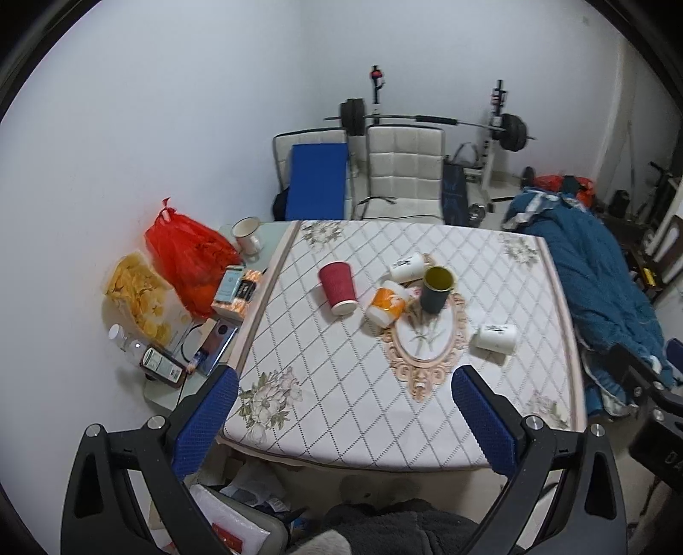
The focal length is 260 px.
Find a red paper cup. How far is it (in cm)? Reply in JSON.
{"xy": [338, 287], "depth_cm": 61.4}
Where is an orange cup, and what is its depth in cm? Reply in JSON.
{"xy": [386, 306], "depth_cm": 57.4}
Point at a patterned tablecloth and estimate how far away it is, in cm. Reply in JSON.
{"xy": [342, 384], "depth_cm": 54.2}
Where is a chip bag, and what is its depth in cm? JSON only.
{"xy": [141, 299], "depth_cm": 49.3}
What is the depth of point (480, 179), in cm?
207.9
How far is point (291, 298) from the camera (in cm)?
69.6
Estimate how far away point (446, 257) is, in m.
0.722
